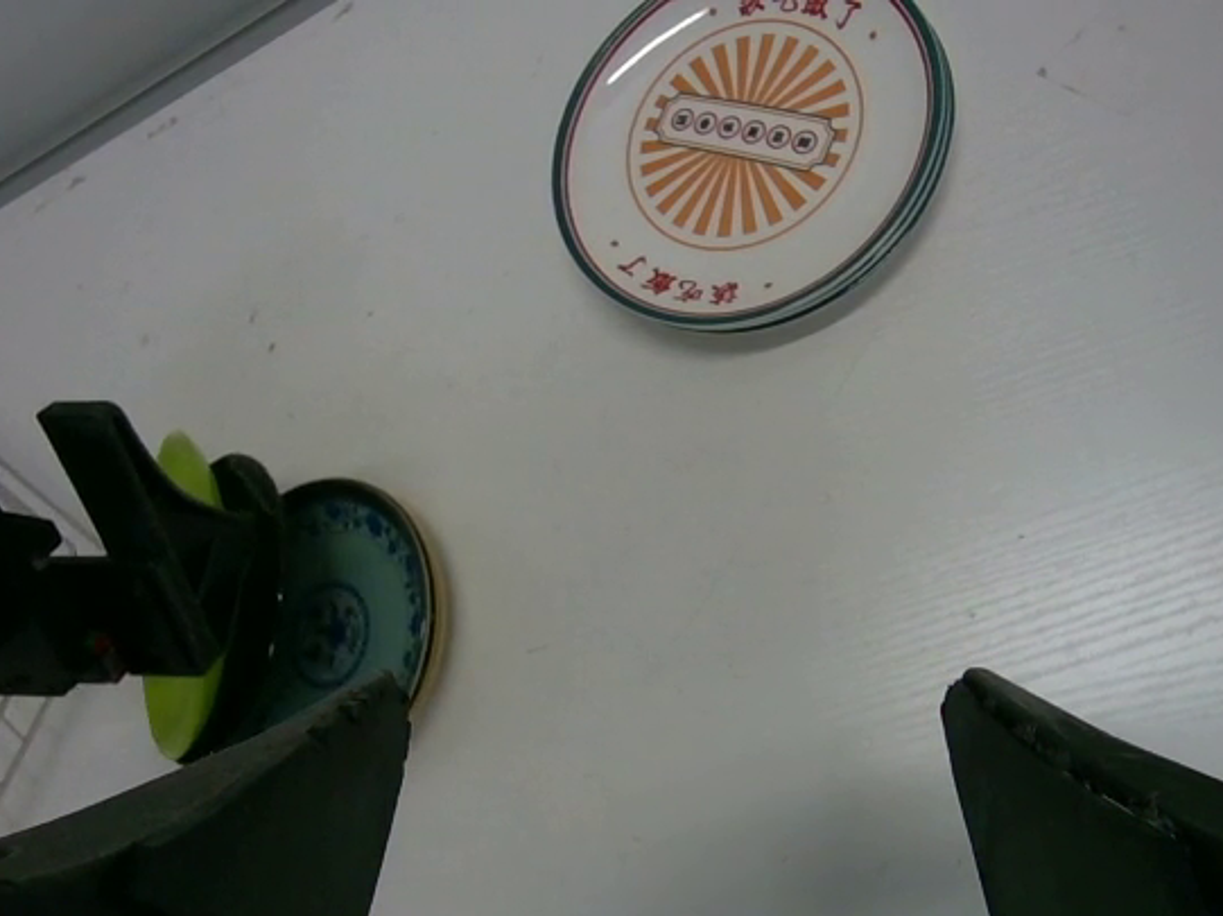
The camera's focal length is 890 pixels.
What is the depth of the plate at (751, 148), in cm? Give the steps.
Real size ≈ 17.9 cm
Opposite edges: (554, 165), (943, 165)
Apparent size = 943 − 554 = 389 px
Depth = focal length × real size ÷ apparent size = 890 × 17.9 ÷ 389 = 41.0 cm
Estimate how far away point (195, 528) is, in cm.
32.6
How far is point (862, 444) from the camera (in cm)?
37.5
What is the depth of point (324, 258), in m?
0.504
